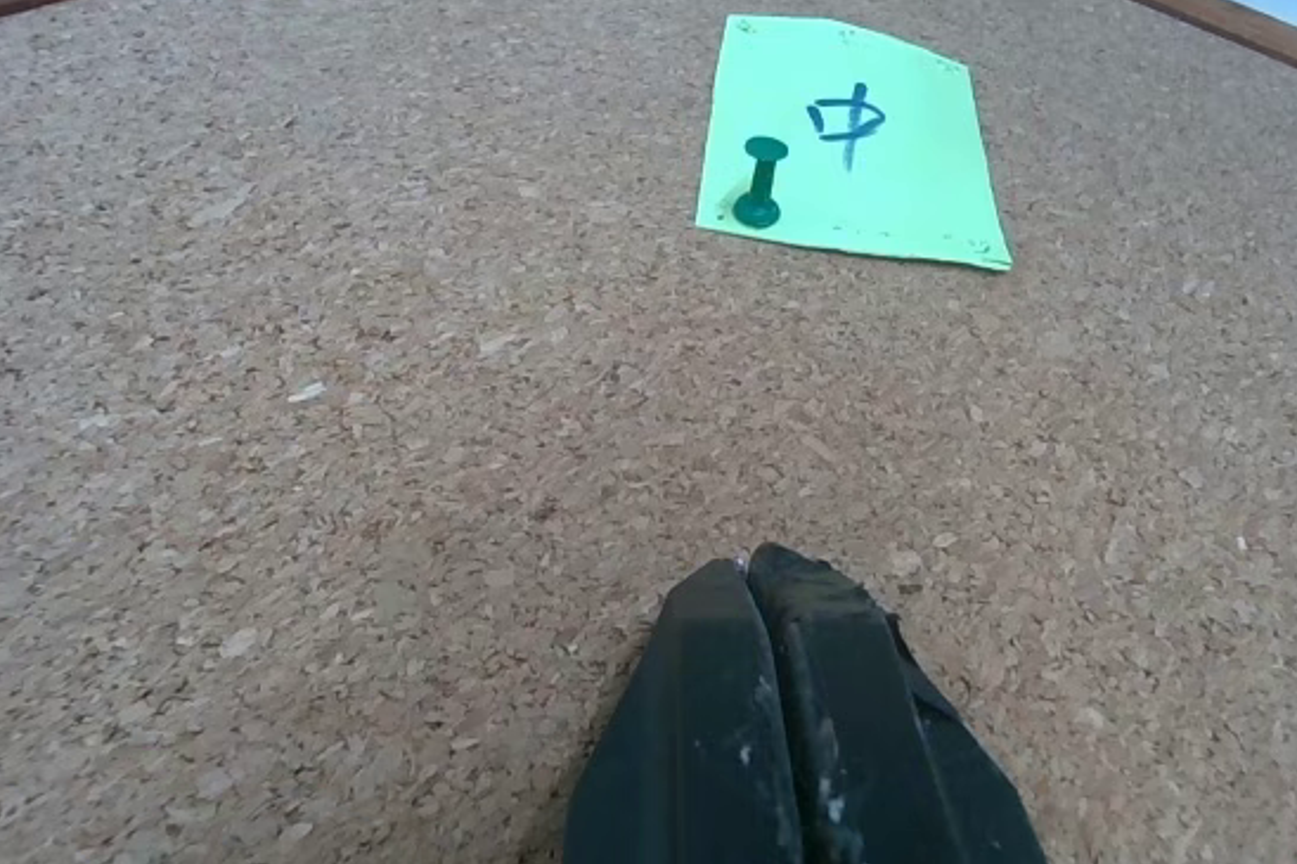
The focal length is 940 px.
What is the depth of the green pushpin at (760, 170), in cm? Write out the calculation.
Physical size ~ 1.4 cm
Edge pixels: (754, 228), (764, 139)
Size in pixels = sqrt((764 - 754)**2 + (228 - 139)**2) = 90 px
Distance = focal length * physical size / size in pixels = 940 * 1.4 / 90 = 14.6 cm
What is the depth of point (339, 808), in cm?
8.6
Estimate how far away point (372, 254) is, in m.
0.134
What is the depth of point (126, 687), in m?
0.090
